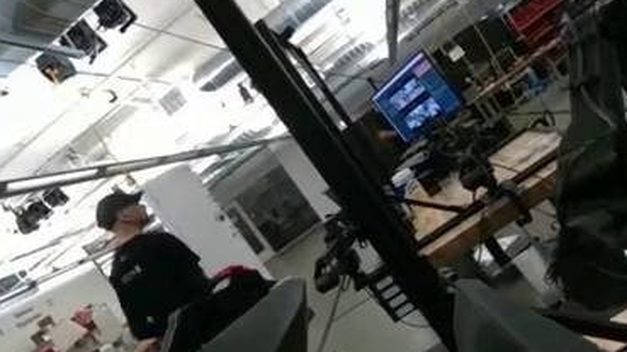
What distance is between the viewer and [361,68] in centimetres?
499.9

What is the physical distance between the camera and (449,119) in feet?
10.672

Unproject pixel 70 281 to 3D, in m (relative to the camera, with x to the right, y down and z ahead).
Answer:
(-2.248, 0.983, 5.147)

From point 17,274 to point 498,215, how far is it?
4.593 m

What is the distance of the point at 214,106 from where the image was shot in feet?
16.347

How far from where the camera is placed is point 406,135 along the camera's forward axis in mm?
3426

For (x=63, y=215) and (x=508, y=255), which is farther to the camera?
(x=63, y=215)

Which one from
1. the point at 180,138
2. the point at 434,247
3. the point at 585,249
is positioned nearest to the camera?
the point at 585,249

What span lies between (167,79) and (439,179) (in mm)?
2993

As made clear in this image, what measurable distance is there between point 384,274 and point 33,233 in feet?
13.343

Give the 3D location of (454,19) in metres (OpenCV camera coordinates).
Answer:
(1.267, -1.391, 4.965)

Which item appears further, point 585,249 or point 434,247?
point 434,247

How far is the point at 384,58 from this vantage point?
5003mm

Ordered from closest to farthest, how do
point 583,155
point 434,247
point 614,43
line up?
point 583,155 < point 614,43 < point 434,247

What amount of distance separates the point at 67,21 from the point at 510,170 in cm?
222.8

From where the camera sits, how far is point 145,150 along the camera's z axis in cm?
489.1

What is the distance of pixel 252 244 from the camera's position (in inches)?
198.74

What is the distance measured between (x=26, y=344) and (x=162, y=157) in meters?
2.097

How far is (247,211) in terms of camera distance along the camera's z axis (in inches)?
198.58

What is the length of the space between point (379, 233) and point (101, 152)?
14.809ft

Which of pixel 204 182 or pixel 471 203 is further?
pixel 204 182

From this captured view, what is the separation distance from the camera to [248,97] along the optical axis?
16.408 feet

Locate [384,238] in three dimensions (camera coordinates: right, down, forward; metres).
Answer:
(0.089, 0.078, 0.677)
